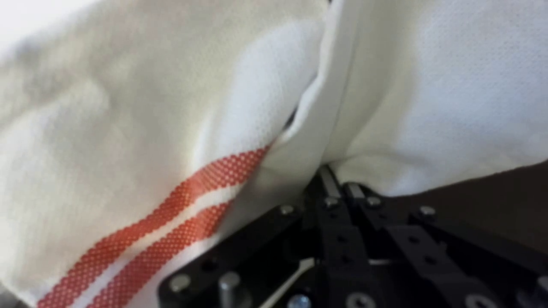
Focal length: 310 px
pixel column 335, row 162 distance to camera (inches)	6.1
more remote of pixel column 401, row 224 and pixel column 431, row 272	pixel column 401, row 224
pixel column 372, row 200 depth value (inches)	5.1
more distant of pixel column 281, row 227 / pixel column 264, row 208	pixel column 264, row 208
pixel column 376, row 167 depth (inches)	5.9
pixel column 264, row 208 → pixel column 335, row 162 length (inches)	1.6
